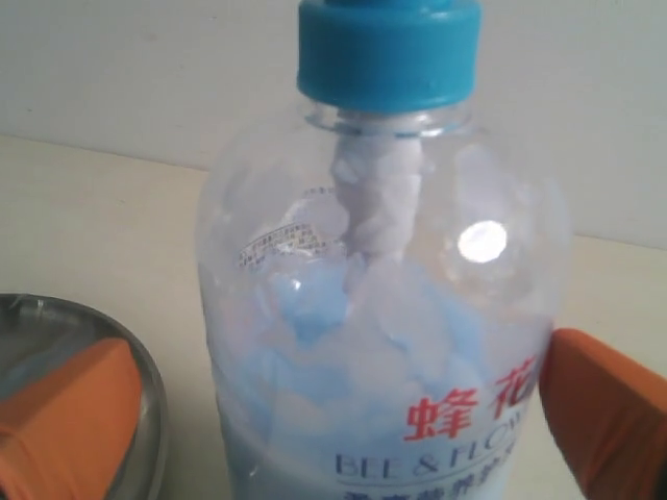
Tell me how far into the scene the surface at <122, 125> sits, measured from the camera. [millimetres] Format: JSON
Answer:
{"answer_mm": 491}
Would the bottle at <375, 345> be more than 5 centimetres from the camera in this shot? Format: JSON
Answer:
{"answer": true}
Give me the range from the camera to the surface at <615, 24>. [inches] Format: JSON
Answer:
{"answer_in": 12.1}
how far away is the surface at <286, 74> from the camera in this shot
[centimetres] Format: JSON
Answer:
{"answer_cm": 40.6}
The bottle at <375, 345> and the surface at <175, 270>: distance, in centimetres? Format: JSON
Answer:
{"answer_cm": 28.5}
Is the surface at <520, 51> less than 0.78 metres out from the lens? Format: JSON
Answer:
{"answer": true}
